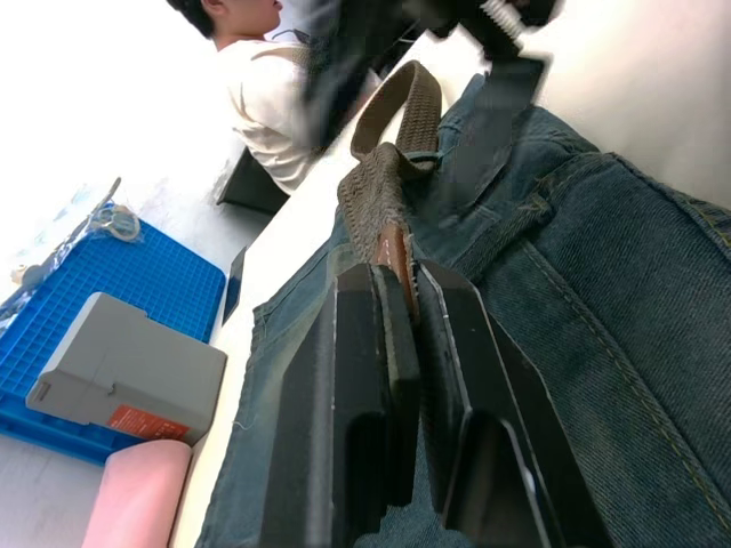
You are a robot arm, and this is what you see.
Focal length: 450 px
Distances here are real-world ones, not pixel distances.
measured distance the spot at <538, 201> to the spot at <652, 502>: 126 mm
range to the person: 916 mm
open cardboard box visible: NO
